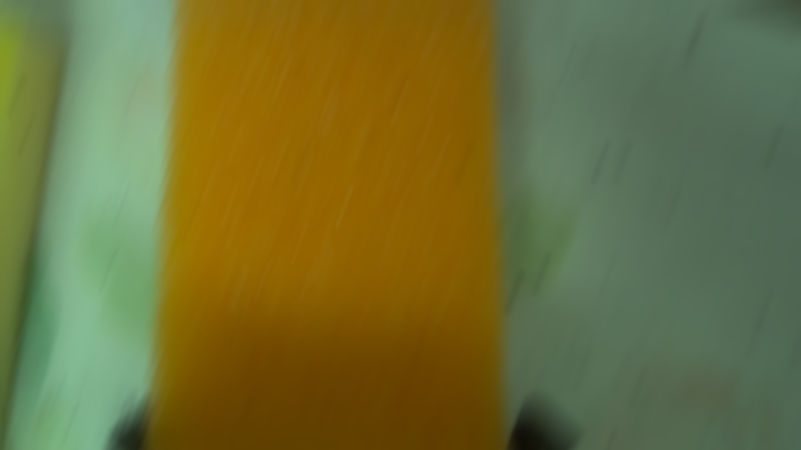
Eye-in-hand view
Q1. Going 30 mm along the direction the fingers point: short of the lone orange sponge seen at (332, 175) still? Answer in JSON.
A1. {"value": false}

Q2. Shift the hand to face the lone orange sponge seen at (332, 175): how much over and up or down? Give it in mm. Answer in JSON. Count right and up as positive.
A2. {"right_mm": 1, "up_mm": 49}

